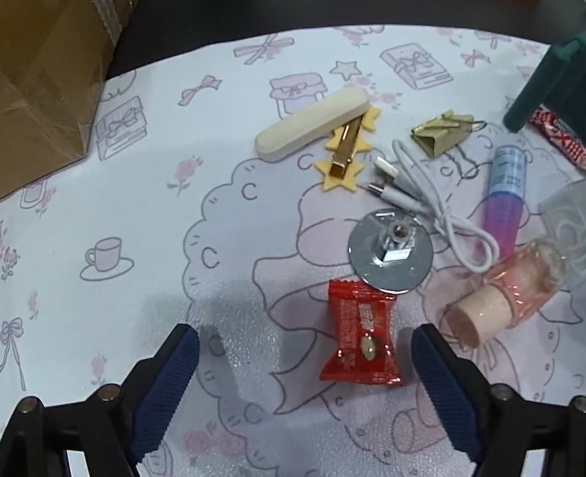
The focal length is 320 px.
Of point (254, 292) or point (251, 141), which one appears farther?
point (251, 141)

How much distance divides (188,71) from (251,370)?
0.595 ft

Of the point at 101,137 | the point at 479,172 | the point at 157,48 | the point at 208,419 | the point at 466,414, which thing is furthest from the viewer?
the point at 157,48

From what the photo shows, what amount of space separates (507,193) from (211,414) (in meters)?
0.16

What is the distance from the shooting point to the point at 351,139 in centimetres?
14.4

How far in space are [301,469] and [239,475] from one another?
27mm

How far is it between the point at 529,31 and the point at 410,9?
0.434 feet

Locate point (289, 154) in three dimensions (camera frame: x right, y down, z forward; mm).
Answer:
(-2, -41, 151)

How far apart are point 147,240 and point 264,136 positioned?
0.247 ft

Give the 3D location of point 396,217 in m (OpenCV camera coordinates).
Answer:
(0.046, -0.010, 0.137)

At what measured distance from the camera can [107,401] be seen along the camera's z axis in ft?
0.21

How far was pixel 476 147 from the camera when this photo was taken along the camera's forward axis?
147mm

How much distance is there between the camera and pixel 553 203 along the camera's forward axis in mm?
133

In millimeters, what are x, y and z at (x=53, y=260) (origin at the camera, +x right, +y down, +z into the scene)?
(-138, 12, 143)

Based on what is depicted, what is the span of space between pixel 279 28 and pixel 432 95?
11.7 cm

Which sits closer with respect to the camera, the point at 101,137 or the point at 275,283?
the point at 275,283

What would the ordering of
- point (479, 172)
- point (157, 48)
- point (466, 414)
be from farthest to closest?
point (157, 48), point (479, 172), point (466, 414)

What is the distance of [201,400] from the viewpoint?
117 millimetres

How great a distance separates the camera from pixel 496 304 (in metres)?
0.10

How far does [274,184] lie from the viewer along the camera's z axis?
0.15 metres

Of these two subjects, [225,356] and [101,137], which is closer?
[225,356]

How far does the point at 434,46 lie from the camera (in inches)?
6.92

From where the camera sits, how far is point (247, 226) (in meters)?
0.14
